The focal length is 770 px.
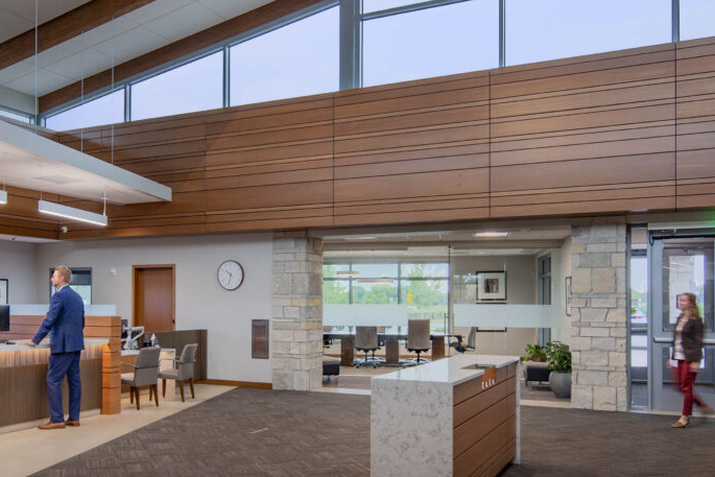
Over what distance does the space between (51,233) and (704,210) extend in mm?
9376

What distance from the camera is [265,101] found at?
10.7 metres

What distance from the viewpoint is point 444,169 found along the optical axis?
9537 mm

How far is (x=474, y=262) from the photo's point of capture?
38.2ft

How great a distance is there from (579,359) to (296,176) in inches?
166

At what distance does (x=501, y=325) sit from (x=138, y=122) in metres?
6.22

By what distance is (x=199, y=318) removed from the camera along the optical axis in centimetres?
1168

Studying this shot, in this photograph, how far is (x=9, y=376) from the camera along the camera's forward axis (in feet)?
24.8

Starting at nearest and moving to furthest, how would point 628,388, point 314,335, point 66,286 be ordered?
1. point 66,286
2. point 628,388
3. point 314,335

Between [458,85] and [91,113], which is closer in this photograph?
[458,85]

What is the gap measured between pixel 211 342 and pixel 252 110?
3580mm

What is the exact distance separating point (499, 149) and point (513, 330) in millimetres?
3223

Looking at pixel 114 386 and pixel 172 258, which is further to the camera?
pixel 172 258

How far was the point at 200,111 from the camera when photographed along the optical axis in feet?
36.4

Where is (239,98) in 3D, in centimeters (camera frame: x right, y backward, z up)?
(-177, -1114, 209)

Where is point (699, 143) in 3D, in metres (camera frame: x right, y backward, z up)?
(3.65, -8.50, 1.05)

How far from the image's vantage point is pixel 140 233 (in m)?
11.4

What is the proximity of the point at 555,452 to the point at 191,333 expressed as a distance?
618 centimetres

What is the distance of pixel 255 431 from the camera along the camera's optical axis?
7671 mm

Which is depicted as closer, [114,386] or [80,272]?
[114,386]

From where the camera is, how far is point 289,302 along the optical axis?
10.9m

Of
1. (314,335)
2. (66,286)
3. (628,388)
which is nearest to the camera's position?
(66,286)

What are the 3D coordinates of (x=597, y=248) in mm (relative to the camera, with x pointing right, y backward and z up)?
(2802, -9334, -95)
